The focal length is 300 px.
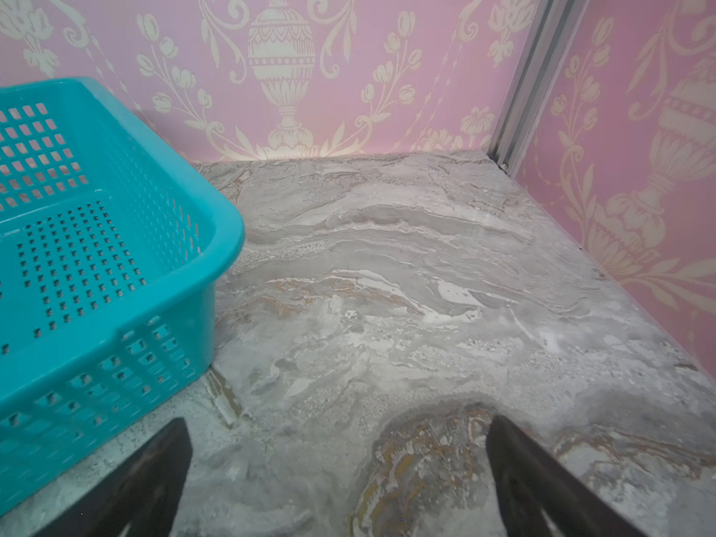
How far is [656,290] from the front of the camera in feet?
1.039

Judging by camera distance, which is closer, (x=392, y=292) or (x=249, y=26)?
(x=392, y=292)

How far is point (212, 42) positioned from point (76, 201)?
0.238 metres

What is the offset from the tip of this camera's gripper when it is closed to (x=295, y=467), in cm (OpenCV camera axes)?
(-2.6, 4.8, 6.1)

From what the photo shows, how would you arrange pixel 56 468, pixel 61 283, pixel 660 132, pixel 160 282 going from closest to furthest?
pixel 160 282 < pixel 56 468 < pixel 61 283 < pixel 660 132

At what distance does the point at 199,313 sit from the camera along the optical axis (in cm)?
14.3

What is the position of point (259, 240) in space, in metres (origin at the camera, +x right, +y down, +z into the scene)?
(-0.095, -0.025, 0.282)

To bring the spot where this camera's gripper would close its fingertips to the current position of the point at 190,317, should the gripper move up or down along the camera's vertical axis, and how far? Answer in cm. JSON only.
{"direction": "up", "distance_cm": 2.7}

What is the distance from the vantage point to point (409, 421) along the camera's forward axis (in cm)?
17.9

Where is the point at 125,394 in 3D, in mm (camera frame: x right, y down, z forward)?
(-114, 58, 140)

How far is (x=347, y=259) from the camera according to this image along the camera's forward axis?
0.273 meters

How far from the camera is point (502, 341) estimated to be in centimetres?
22.8

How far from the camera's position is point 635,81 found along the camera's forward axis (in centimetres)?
32.1

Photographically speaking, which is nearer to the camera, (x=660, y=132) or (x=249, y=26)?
(x=660, y=132)

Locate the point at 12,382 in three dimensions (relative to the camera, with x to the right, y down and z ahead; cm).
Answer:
(-10.9, 3.4, 8.6)

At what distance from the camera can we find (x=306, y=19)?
0.352m

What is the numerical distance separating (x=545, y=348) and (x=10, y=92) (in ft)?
1.715

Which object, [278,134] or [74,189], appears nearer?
[74,189]

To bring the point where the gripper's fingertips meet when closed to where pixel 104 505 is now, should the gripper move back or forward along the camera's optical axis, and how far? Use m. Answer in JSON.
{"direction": "back", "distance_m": 0.033}

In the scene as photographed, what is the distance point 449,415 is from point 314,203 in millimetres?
238

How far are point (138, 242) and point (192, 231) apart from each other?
0.507ft

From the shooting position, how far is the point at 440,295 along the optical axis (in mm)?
255

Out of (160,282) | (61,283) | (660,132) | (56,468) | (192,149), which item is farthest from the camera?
(192,149)

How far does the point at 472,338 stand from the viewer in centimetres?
22.8

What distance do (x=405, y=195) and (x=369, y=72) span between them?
6.81 inches

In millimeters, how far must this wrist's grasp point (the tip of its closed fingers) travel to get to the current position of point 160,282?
85

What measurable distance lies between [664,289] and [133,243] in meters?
0.510
